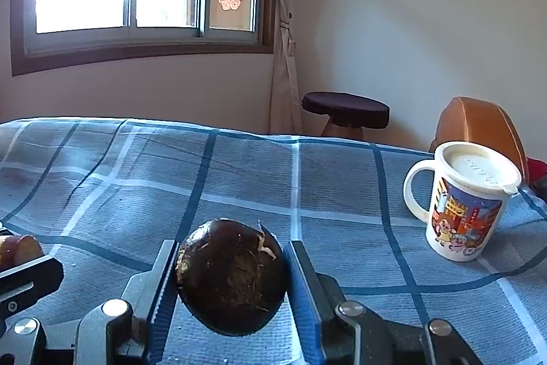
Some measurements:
**A gripper starting at the camera moves straight at a fixed speed. Which of the printed mug or the round dark brown fruit located at (230,270) takes less time to reach?**
the round dark brown fruit

**Is it wrong to say the printed mug isn't to the right of the round dark brown fruit located at (230,270)?**
yes

**If every pixel's x is replaced by image width minus x, does the round dark brown fruit located at (230,270) then sit to the right or left of the printed mug?**
right

